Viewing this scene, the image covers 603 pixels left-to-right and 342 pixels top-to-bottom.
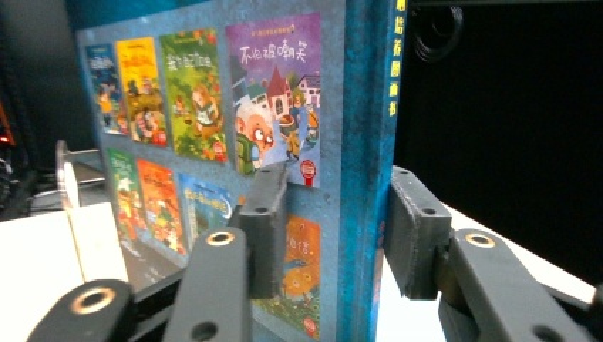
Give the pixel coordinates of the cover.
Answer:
(198,143)

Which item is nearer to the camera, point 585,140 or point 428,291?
point 428,291

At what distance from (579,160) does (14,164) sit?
2379mm

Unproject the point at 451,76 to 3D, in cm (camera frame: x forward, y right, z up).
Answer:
(137.3, 66.7, 42.8)

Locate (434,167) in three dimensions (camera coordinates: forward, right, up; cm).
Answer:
(150.8, 64.7, 2.3)

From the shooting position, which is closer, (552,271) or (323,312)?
(323,312)

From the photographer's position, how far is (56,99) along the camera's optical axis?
4.940ft

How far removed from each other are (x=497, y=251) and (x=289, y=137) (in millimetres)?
58

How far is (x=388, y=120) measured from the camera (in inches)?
3.02

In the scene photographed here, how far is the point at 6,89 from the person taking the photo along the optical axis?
4.824 feet

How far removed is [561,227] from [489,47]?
72.3 cm

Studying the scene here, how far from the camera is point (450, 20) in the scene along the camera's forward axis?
1.346m

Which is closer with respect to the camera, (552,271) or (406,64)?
(552,271)

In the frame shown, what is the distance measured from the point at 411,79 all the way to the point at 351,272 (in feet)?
5.317

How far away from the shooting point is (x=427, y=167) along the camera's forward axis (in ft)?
5.069

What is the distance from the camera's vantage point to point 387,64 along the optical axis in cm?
8.5

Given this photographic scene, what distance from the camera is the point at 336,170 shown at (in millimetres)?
102

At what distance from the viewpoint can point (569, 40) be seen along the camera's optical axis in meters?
1.008
